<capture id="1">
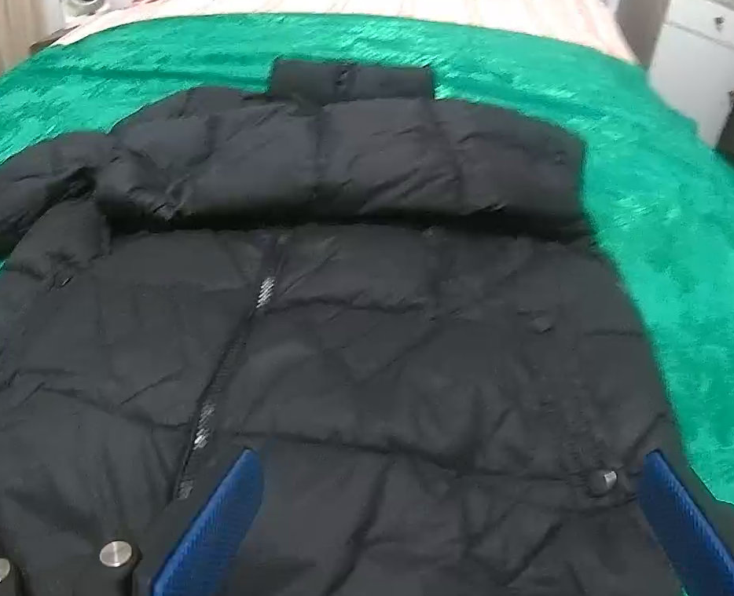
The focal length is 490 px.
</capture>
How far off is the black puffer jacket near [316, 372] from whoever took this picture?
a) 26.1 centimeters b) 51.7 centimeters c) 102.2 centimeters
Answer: a
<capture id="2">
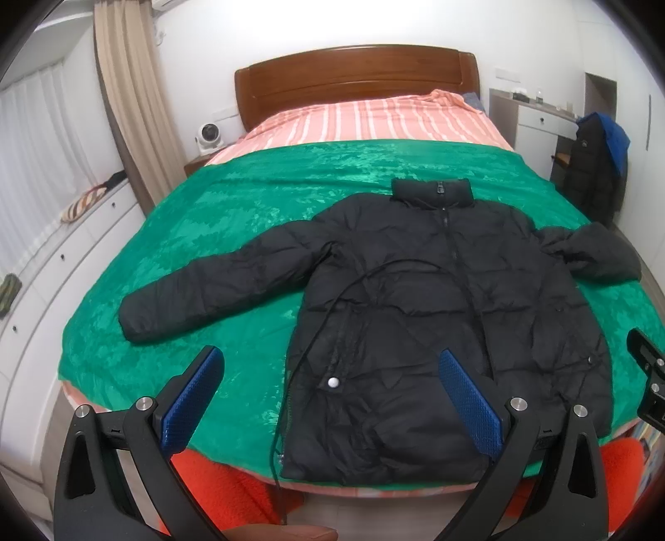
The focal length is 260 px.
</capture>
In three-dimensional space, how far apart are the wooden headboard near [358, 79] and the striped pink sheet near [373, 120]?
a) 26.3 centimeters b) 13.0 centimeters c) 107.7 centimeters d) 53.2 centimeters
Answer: d
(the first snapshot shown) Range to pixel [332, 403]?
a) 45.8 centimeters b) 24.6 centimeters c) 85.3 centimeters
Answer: b
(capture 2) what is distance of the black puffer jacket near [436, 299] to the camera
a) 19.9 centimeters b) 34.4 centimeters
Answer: b
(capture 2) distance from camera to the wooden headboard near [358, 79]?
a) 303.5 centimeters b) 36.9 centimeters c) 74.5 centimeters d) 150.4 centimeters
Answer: d
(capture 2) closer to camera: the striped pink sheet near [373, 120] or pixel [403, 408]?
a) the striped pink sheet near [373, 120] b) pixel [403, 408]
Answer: b
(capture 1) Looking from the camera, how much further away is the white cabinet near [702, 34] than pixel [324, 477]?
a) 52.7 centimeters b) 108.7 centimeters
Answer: b
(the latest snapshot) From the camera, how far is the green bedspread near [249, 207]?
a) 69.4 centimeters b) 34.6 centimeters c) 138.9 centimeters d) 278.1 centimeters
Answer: a
